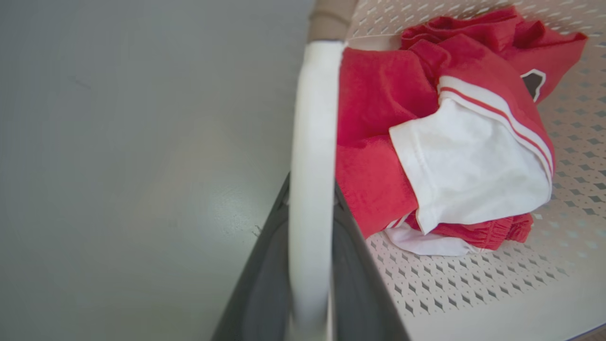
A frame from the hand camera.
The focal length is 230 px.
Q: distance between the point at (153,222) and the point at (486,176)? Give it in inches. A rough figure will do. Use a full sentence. The straight-line distance between the point at (153,222) and the point at (486,176) is 11 in.
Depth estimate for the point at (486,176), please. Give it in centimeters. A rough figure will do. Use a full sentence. From the viewpoint of this photo, the point at (486,176) is 15 cm away.
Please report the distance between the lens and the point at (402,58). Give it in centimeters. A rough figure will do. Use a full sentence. The range from the camera to the point at (402,58) is 15 cm.
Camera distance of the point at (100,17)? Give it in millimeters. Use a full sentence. The point at (100,17) lies at roughly 160 mm from the camera.
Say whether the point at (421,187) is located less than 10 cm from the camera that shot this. no
